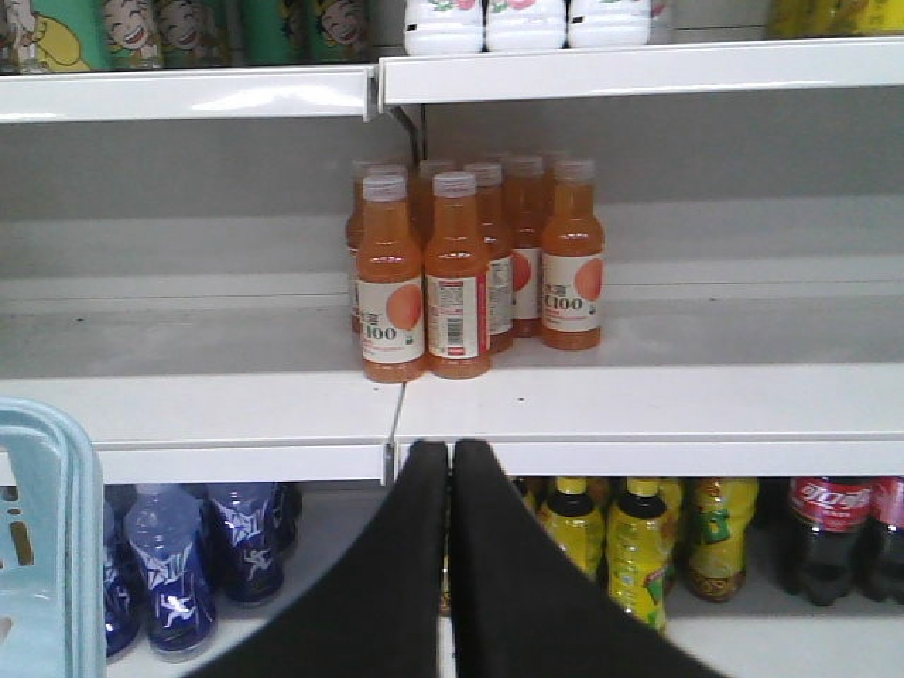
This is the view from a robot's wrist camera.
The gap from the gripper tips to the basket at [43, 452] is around 11.7 inches.
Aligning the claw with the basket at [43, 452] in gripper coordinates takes 7.6 inches left and 4.4 inches down.
